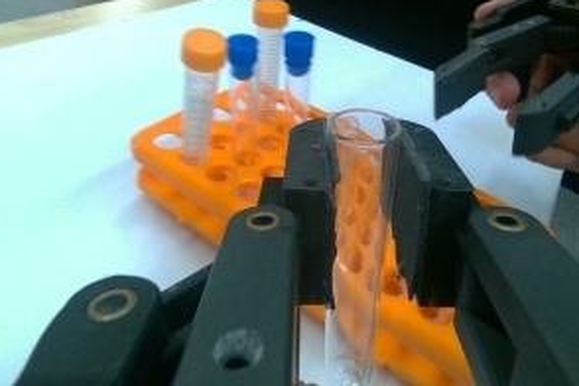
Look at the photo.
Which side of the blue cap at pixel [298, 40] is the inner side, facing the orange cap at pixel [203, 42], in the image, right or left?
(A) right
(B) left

(B)

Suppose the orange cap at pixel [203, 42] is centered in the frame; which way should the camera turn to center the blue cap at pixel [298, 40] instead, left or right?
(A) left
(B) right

(B)

